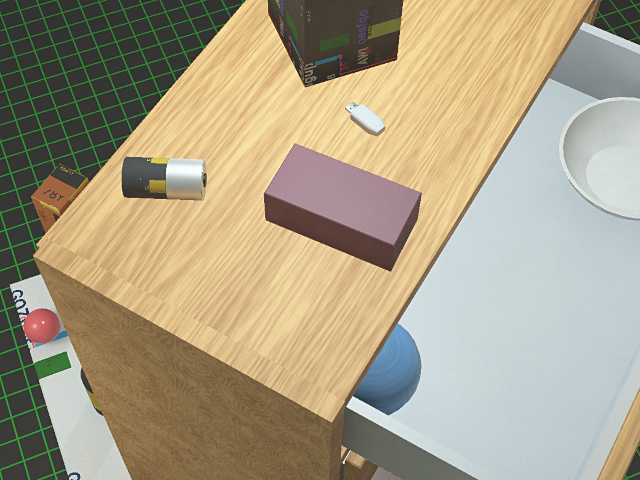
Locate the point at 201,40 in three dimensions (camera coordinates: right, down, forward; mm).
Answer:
(-268, -452, 2376)

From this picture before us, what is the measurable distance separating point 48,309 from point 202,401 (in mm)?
525

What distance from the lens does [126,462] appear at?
0.96 meters

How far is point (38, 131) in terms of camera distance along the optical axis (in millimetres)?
2237

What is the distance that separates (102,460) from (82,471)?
23 mm

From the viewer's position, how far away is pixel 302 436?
63.9 cm

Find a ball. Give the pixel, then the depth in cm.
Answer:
(42,326), 114.8 cm

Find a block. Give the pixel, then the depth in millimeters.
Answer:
(342,206), 632 millimeters

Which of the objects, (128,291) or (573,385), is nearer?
(128,291)

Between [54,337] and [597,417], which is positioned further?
[54,337]

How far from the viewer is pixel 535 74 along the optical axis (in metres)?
0.73

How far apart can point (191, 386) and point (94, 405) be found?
1.546ft

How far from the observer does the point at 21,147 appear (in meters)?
2.21

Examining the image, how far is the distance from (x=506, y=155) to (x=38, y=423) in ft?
4.35

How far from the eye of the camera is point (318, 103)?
713mm

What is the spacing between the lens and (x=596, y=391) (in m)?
0.71

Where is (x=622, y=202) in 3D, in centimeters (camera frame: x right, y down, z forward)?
(22.6, -2.8, 78.3)

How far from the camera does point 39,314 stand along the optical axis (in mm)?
1152

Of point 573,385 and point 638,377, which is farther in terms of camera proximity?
point 573,385
